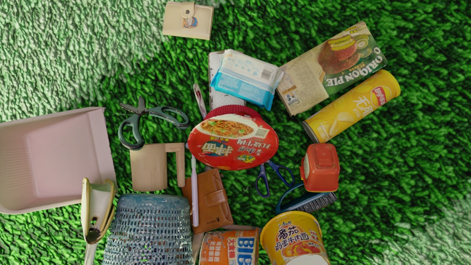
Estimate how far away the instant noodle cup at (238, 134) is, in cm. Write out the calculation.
Opposite edges: (187, 141), (278, 140)
True size ≈ 19.8 cm
Size in pixels = √((278 - 187)² + (141 - 140)²) = 91 px
Focal length ≈ 340 px
Depth = focal length × true size / size in pixels = 340 × 19.8 / 91 = 74.0 cm
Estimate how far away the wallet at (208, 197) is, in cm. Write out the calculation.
Opposite edges: (199, 173), (214, 229)
True size ≈ 13.2 cm
Size in pixels = √((214 - 199)² + (229 - 173)²) = 58 px
Depth = focal length × true size / size in pixels = 340 × 13.2 / 58 = 77.4 cm
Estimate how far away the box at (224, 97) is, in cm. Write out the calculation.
Opposite edges: (219, 51), (227, 105)
True size ≈ 12.7 cm
Size in pixels = √((227 - 219)² + (105 - 51)²) = 55 px
Depth = focal length × true size / size in pixels = 340 × 12.7 / 55 = 78.5 cm
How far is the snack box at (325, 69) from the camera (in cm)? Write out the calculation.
Opposite edges: (279, 97), (376, 42)
True size ≈ 25.2 cm
Size in pixels = √((376 - 279)² + (97 - 42)²) = 112 px
Depth = focal length × true size / size in pixels = 340 × 25.2 / 112 = 76.5 cm
